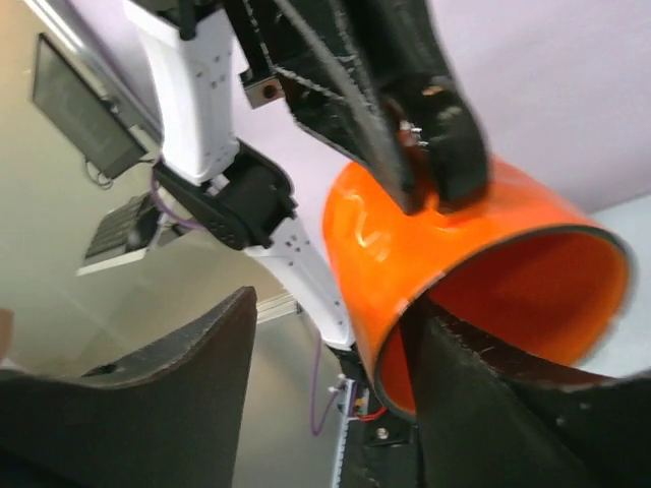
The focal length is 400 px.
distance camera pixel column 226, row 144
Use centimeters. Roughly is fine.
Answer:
Roughly 39cm from the viewpoint.
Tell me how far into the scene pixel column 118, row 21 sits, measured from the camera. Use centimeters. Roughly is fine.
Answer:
Roughly 65cm from the viewpoint.
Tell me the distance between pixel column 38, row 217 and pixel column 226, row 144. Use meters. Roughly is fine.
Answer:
About 1.02m, straight-line.
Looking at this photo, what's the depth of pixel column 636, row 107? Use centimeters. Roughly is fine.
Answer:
Roughly 60cm.
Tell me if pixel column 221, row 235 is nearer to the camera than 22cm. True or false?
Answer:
false
